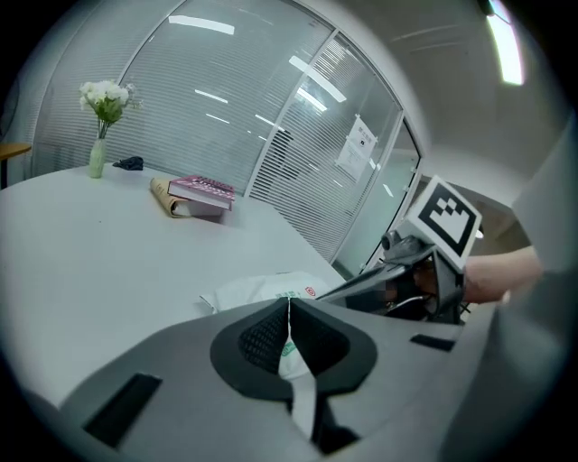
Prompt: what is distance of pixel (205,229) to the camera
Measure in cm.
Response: Roughly 29.1 cm.

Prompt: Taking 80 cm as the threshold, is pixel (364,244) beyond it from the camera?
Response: Yes.

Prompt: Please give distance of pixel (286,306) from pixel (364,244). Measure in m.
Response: ~2.317 m

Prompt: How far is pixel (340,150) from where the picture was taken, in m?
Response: It's roughly 0.958 m from the lens.

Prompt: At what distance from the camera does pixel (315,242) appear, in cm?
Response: It's about 129.6 cm away.

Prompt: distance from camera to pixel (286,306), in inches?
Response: Roughly 4.0 in.

